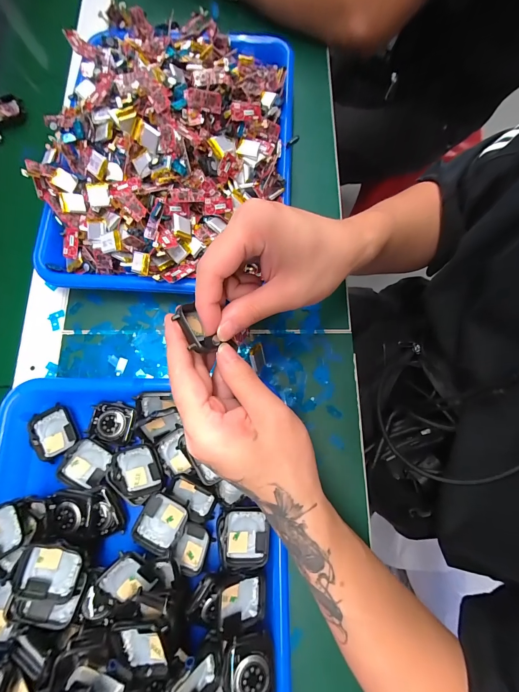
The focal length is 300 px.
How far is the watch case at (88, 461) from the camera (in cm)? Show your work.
Edge pixels: (99, 444), (72, 486)
Actual size: about 4.4 cm
Size in the image = sqrt((99 - 72)^2 + (486 - 444)^2) = 50 px
Distance from the camera = focal length * actual size / size in the image = 300 * 4.4 / 50 = 26.4 cm
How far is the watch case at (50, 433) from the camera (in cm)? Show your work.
Edge pixels: (30, 444), (74, 423)
Actual size: about 4.4 cm
Size in the image = sqrt((74 - 30)^2 + (444 - 423)^2) = 49 px
Distance from the camera = focal length * actual size / size in the image = 300 * 4.4 / 49 = 26.9 cm
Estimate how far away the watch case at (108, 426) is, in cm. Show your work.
Edge pixels: (89, 424), (133, 424)
Actual size: about 4.0 cm
Size in the image = 133 - 89 = 44 px
Distance from the camera = focal length * actual size / size in the image = 300 * 4.0 / 44 = 27.3 cm
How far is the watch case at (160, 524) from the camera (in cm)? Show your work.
Edge pixels: (174, 500), (146, 548)
Actual size: about 4.7 cm
Size in the image = sqrt((174 - 146)^2 + (548 - 500)^2) = 56 px
Distance from the camera = focal length * actual size / size in the image = 300 * 4.7 / 56 = 25.2 cm
